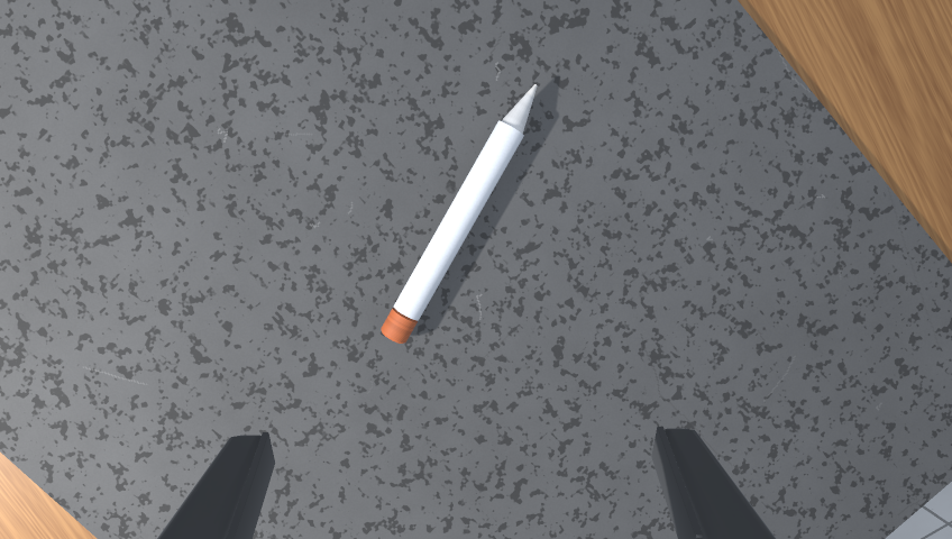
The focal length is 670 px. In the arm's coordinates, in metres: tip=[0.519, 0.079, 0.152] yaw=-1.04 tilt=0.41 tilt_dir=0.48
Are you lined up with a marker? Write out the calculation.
Marker: at (458, 221)
Where the gripper would land: (452, 286)
Offset right in the picture ~ 0.003 m
Offset up in the picture ~ 0.028 m
Picture right, in the arm's axes = (cos(yaw), sin(yaw)) = (cos(-1.04), sin(-1.04)) = (0.506, -0.862)
Picture up, in the arm's axes = (-sin(yaw), cos(yaw)) = (0.862, 0.506)
Move = offset right * picture right + offset up * picture up = 0.003 * (0.506, -0.862) + 0.028 * (0.862, 0.506) = (0.026, 0.012) m
New position = tip + move = (0.519, 0.079) + (0.026, 0.012) = (0.545, 0.091) m
Distance to move = sqrt(0.026**2 + 0.012**2) = 0.029 m
Lined up (within 0.02 m)? 0.029 >= 0.02, so no
